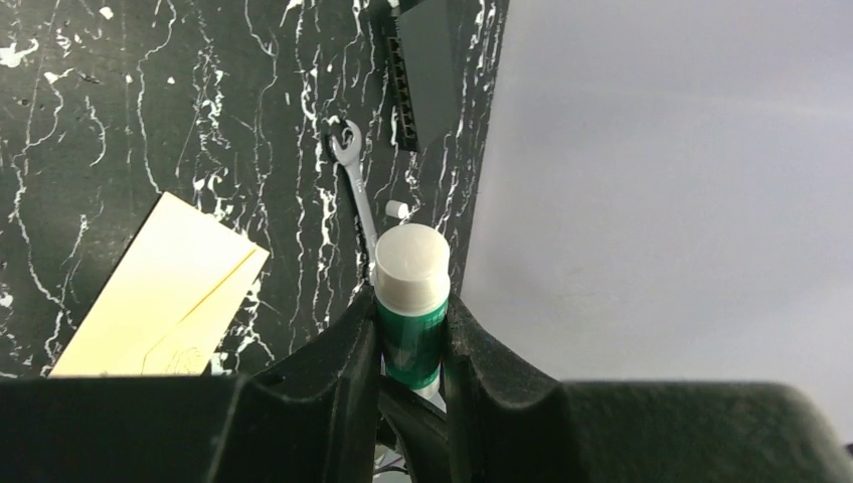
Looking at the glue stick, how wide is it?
About 0.7 inches
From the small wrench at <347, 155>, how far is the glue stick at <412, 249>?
About 14.4 inches
